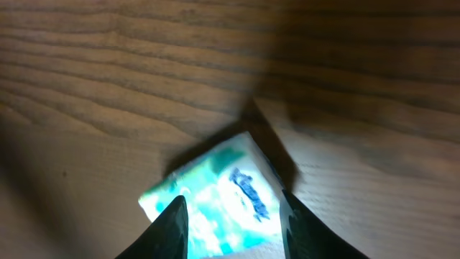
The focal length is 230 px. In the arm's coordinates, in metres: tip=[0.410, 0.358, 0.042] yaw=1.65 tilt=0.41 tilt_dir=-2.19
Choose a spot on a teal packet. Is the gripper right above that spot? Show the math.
Teal packet: at (227, 183)
Where the gripper would land: (240, 194)
Gap right in the image ≈ -0.007 m
Gap up in the image ≈ 0.006 m
Image right, in the arm's axes = (cos(yaw), sin(yaw)) = (cos(1.65), sin(1.65)) = (-0.079, 0.997)
Image up, in the arm's axes = (-sin(yaw), cos(yaw)) = (-0.997, -0.079)
Move = gap right · image right + gap up · image up = -0.007 · (-0.079, 0.997) + 0.006 · (-0.997, -0.079) = (-0.005, -0.007) m
Goal = tip + move = (0.410, 0.358) + (-0.005, -0.007) = (0.405, 0.351) m
Distance to move = √((-0.005)² + (-0.007)²) = 0.009 m
Lined up (within 0.02 m)? 0.009 < 0.02, so yes
